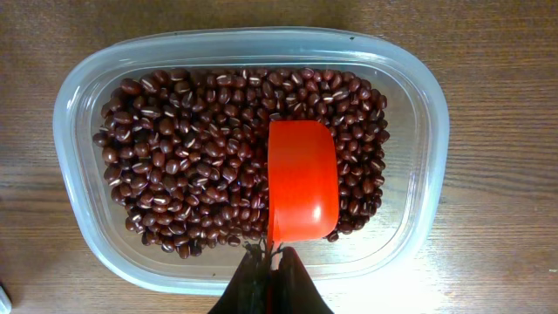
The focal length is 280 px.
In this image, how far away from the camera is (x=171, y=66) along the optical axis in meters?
0.12

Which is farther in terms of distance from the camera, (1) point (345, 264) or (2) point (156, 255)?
(1) point (345, 264)

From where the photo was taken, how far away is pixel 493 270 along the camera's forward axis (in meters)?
0.22

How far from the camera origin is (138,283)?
137 mm

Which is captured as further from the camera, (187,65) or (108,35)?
(108,35)

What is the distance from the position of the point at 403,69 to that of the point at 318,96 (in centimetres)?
3.9

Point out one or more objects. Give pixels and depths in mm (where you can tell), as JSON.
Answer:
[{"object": "clear tub", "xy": [429, 122]}, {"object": "orange-red scoop", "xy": [303, 178], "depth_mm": 113}, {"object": "dark red-brown beans", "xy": [182, 166], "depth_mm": 133}]

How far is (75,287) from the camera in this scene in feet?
0.77

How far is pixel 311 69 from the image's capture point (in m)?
0.13

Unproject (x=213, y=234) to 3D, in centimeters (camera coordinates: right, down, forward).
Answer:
(-3.3, 4.1, 14.8)

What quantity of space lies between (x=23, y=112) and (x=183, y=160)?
0.14 m

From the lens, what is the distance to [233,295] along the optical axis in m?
0.06

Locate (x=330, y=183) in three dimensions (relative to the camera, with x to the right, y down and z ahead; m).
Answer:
(0.022, 0.011, 0.115)

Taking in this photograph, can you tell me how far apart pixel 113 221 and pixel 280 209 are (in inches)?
3.36

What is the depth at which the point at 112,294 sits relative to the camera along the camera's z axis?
23.6 centimetres

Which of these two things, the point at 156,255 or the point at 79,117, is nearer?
the point at 79,117

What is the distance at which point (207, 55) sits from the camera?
109 millimetres

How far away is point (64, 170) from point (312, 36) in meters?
0.11
